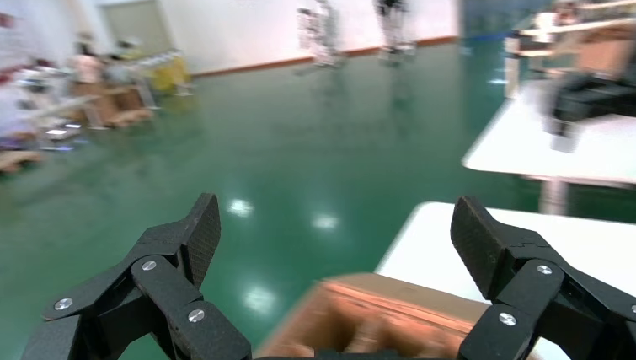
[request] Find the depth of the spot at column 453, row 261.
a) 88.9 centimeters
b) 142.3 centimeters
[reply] a
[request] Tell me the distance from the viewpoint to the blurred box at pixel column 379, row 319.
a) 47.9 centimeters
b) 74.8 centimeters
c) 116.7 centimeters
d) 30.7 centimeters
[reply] a
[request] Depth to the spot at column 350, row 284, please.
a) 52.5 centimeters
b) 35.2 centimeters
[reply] a
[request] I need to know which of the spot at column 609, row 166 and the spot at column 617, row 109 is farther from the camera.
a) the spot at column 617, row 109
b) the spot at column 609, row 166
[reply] b
